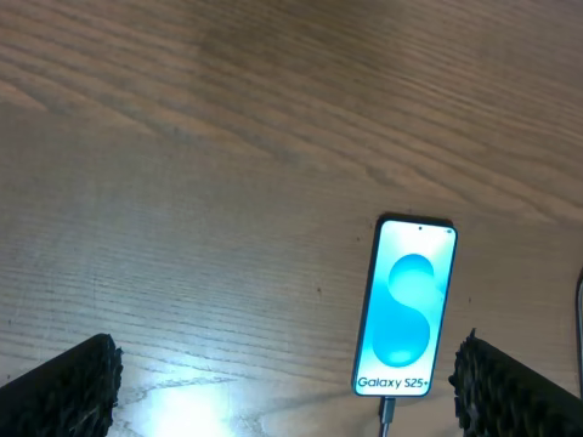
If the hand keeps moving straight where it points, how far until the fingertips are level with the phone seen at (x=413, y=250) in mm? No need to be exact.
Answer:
Something like 219 millimetres.
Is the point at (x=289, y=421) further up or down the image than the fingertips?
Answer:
In the image, the point at (x=289, y=421) appears further down.
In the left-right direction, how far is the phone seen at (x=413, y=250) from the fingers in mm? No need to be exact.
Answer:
I'd say 104 millimetres right.
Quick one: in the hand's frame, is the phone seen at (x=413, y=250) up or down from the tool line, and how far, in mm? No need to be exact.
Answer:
Go 100 millimetres down.
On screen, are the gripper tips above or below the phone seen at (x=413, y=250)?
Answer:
In the photo, the gripper tips are below the phone seen at (x=413, y=250).
